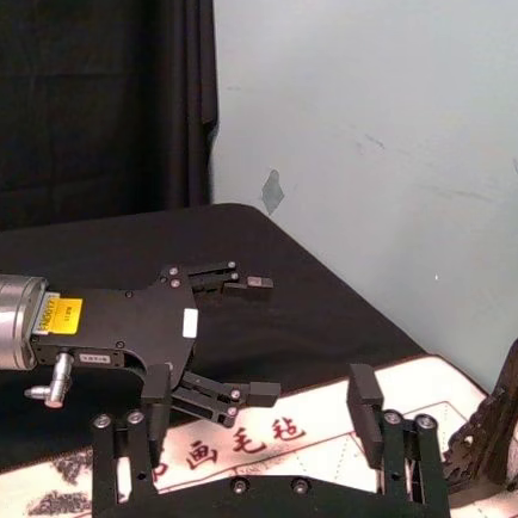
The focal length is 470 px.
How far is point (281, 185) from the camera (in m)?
0.74
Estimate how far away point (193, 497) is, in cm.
10.1
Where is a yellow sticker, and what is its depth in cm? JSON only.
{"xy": [65, 314], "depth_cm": 29.1}
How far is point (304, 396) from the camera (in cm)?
42.2
